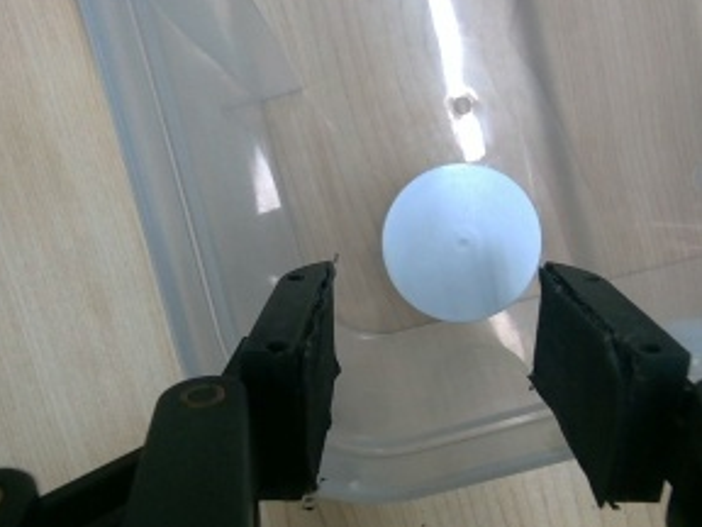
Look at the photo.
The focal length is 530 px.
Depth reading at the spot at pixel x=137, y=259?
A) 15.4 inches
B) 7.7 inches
B
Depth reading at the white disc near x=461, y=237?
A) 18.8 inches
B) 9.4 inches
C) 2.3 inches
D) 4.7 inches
D
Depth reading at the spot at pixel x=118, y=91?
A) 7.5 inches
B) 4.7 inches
A
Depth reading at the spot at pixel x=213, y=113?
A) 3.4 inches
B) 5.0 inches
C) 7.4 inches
C
